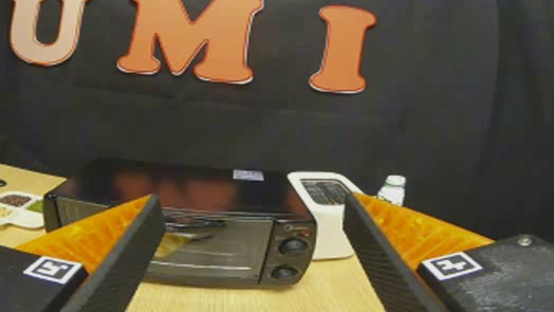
[request] I wonder if the closed toaster oven at pixel <187, 223> is further away from the camera than point <523, 48>.
[reply] No.
[request] Please report the distance between the lens and point <340, 8>.
[reply] I'd estimate 94.7 centimeters.
[request] Hey, which is nearer the camera, point <343, 278> or point <234, 53>?
[reply] Point <343, 278>, I think.
[request] Find the distance between point <205, 35> and the camera.
[reply] Close to 91.7 centimeters.
[request] Can you tell if point <262, 219> is more than 20 centimeters away from the camera?
[reply] Yes.
[request] camera to point <44, 182> distance pls
[reply] 87.8 centimeters or so.
[request] What distance is there between point <340, 8> and the closed toaster oven at pixel <187, 223>?
[reply] Roughly 83.8 centimeters in a straight line.
